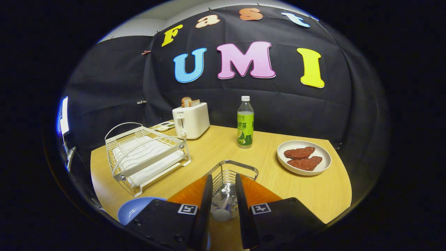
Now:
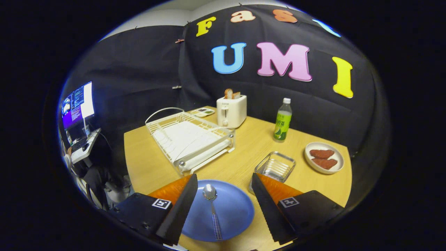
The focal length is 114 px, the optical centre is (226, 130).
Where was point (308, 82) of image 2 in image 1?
[271, 78]
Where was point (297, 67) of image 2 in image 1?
[259, 64]
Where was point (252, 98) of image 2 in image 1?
[214, 105]
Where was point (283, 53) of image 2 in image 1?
[244, 53]
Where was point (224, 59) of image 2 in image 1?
[185, 67]
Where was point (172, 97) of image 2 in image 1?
[138, 114]
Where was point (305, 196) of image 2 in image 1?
on the gripper
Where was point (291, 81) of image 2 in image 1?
[254, 80]
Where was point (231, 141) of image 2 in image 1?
[185, 152]
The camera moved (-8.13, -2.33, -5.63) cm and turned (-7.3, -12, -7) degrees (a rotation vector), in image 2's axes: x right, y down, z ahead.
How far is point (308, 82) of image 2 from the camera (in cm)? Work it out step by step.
In image 1: (271, 78)
Lens distortion: too large to triangulate
Estimated depth ~ 47.7 cm
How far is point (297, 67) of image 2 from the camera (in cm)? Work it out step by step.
In image 1: (259, 64)
Lens distortion: too large to triangulate
Estimated depth ~ 46.7 cm
